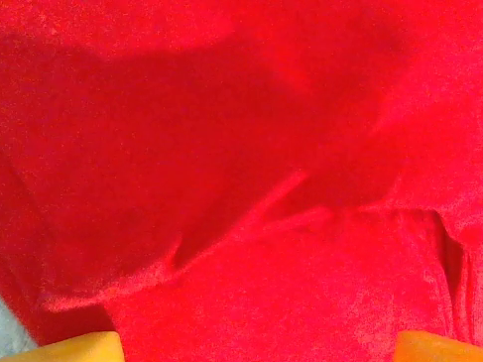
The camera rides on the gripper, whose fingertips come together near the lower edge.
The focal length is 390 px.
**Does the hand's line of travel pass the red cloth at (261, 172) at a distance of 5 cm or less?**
Yes.

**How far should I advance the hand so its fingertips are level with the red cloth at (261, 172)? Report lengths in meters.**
0.021 m.

